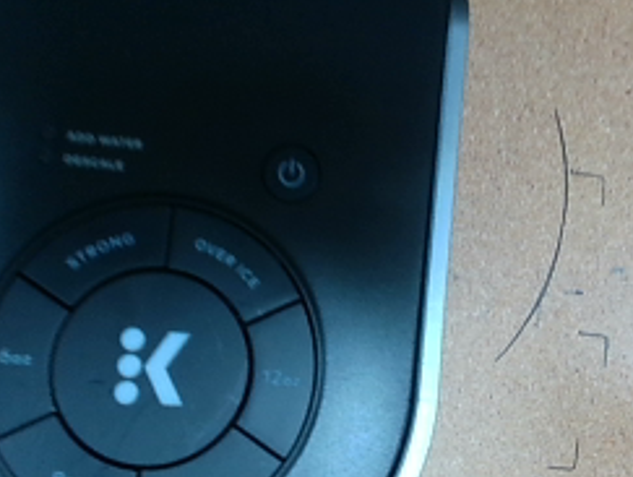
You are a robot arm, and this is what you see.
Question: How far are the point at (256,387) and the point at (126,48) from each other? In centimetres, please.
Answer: 7.4 centimetres.

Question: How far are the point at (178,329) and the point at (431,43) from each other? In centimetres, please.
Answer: 8.1 centimetres.

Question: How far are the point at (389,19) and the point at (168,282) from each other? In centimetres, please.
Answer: 7.3 centimetres.

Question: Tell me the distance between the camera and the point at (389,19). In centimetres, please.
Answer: 17.1 centimetres.

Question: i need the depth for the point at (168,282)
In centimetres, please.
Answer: 16.1 centimetres.

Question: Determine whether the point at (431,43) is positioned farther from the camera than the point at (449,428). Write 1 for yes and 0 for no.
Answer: 0

